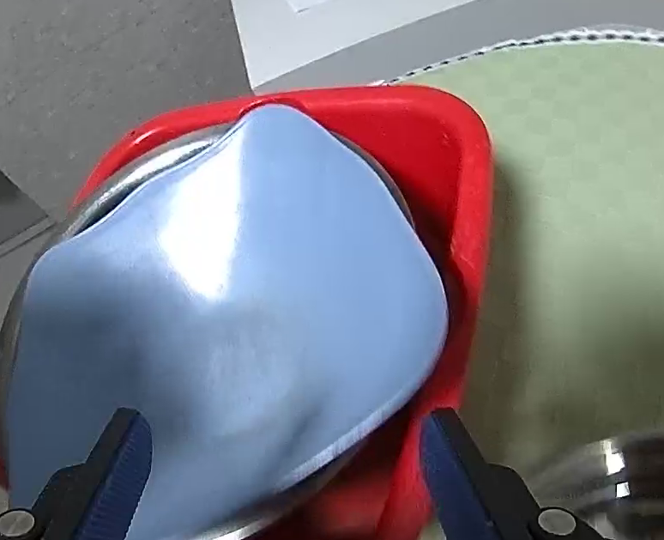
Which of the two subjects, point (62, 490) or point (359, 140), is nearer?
point (62, 490)

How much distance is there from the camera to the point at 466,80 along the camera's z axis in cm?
31.5

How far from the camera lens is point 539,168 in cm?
27.0

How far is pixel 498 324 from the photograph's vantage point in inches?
9.41

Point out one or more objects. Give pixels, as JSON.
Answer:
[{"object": "steel plate", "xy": [241, 536]}, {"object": "light blue plate", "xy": [232, 318]}, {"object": "red square plate", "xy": [455, 196]}]

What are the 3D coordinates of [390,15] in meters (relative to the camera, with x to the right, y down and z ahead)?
(0.067, -0.272, 0.528)

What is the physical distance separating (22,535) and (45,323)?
0.534 ft

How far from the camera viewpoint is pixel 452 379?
149mm

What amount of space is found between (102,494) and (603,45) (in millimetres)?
353

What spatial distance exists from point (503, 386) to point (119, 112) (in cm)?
176.6

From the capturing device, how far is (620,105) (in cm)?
26.8

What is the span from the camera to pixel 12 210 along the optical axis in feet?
6.302

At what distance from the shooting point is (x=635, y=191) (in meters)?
0.246

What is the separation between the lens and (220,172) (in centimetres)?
21.5

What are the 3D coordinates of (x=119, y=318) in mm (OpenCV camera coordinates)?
(-88, 20, 211)

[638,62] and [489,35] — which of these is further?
[489,35]

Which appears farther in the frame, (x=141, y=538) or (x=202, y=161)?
(x=202, y=161)

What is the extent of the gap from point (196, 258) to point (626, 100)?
0.253 metres
